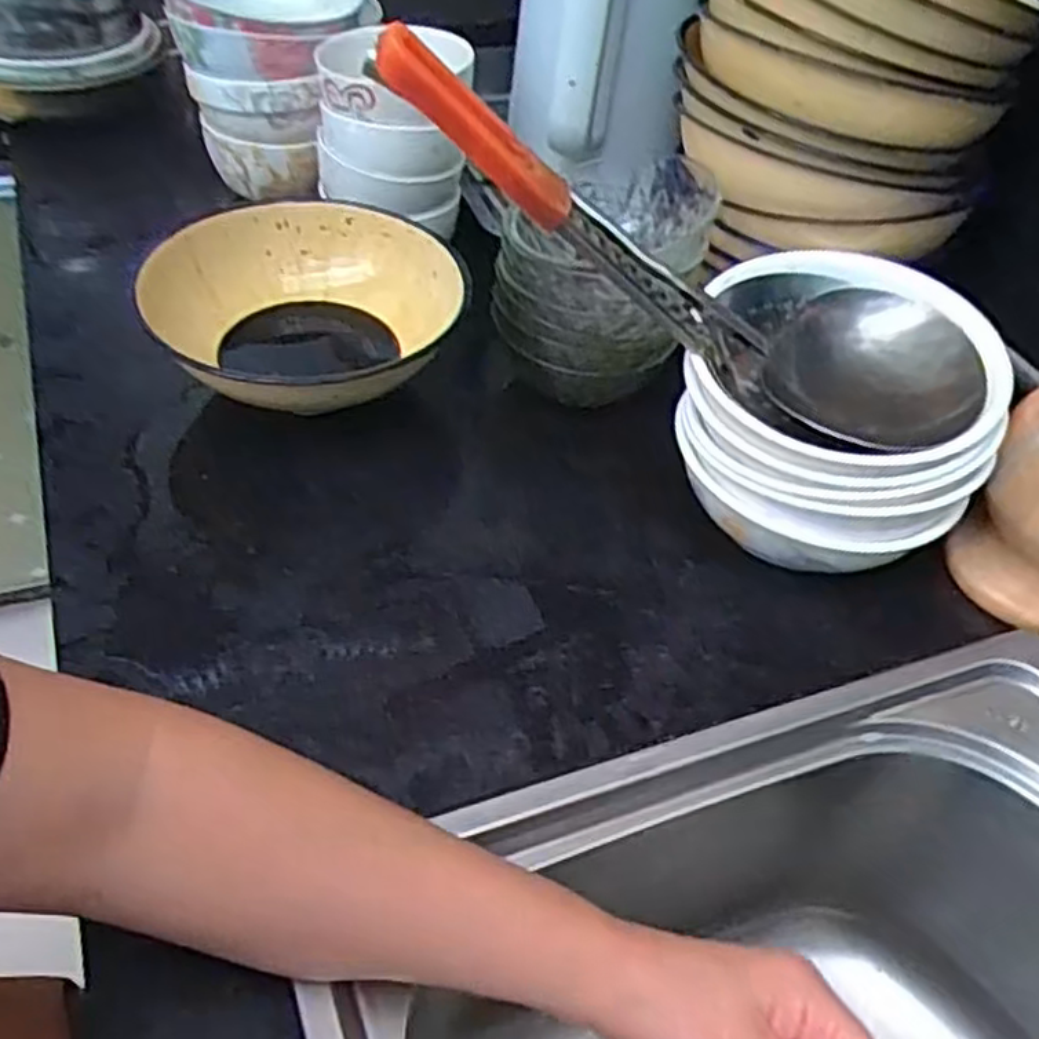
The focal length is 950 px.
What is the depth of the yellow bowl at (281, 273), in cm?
59.8
